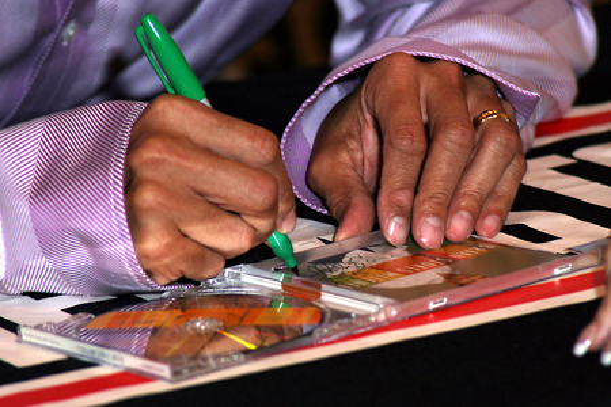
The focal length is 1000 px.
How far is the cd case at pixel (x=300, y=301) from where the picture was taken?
Around 410 mm.
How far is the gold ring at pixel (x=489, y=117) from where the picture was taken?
Around 536 mm.
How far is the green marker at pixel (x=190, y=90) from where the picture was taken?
Around 483 mm.
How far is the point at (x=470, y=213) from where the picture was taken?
Around 485 mm.
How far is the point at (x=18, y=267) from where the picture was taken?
Around 457 mm.
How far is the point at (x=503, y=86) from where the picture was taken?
Around 566 mm.
